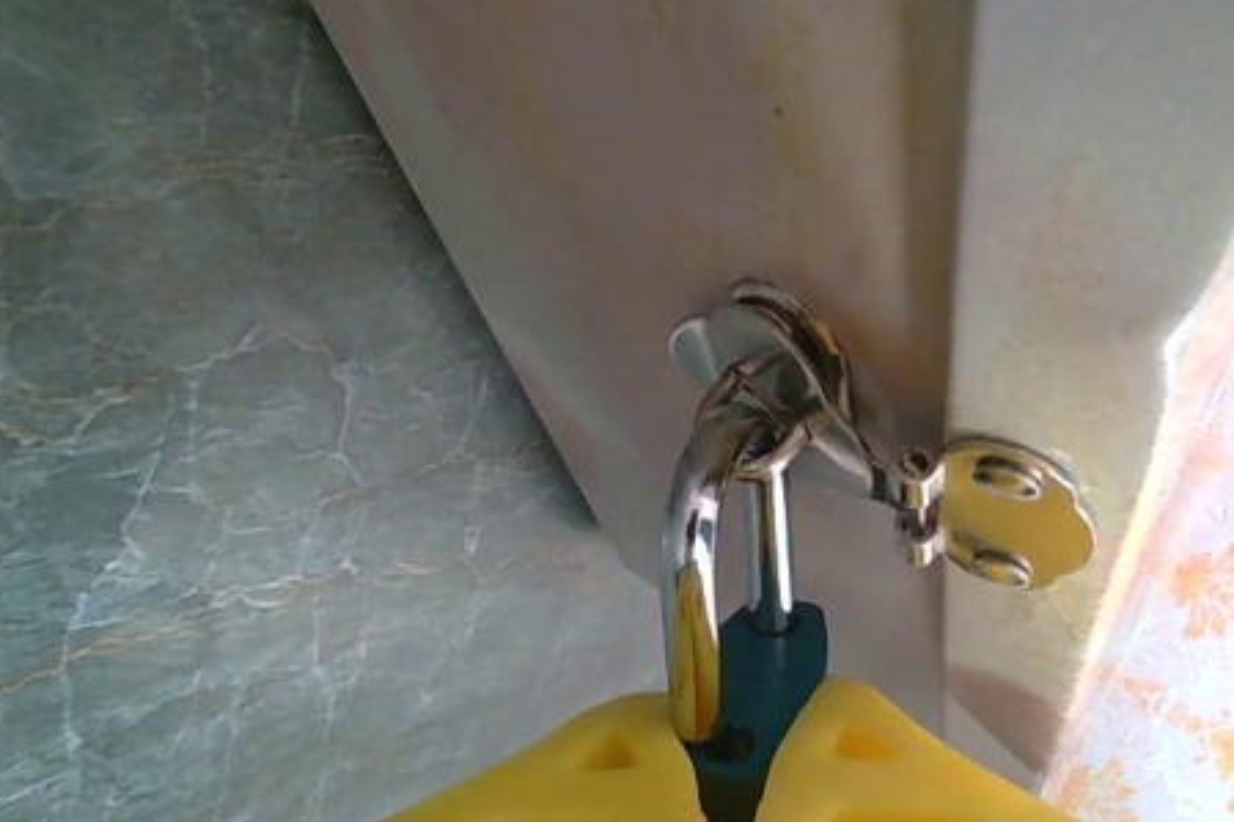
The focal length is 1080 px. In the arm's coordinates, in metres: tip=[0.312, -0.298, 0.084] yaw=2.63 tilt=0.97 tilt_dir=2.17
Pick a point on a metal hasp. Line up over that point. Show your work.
Metal hasp: at (982, 504)
Spot straight below the gripper: (240, 393)
Offset right in the image ≈ 0.018 m
Offset up in the image ≈ 0.025 m (measured in the arm's xy plane; from this camera angle, the point appears below the landing spot)
Image right, in the arm's axes = (cos(yaw), sin(yaw)) = (cos(2.63), sin(2.63)) = (-0.872, 0.490)
Image up, in the arm's axes = (-sin(yaw), cos(yaw)) = (-0.490, -0.872)
Move = offset right × image right + offset up × image up = 0.018 × (-0.872, 0.490) + 0.025 × (-0.490, -0.872) = (-0.028, -0.013) m
New position = tip + move = (0.312, -0.298) + (-0.028, -0.013) = (0.284, -0.311) m
Length of the move = √((-0.028)² + (-0.013)²) = 0.031 m
Lined up before moving (within 0.02 m)? 0.031 ≥ 0.02, so no
